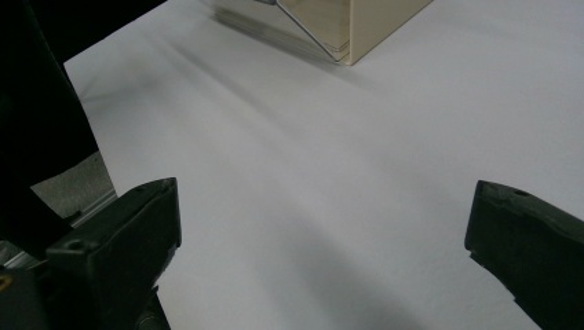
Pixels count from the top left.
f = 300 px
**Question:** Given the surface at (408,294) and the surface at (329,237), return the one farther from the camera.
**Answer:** the surface at (329,237)

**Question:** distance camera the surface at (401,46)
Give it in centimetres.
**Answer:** approximately 25.1 cm

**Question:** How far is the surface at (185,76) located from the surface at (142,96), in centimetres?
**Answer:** approximately 5.5 cm

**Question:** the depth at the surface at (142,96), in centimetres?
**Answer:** approximately 34.0 cm

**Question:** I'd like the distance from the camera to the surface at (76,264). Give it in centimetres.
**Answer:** approximately 5.3 cm

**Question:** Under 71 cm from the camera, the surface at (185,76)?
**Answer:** yep

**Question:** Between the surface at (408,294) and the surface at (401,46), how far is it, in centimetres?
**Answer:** approximately 19.9 cm

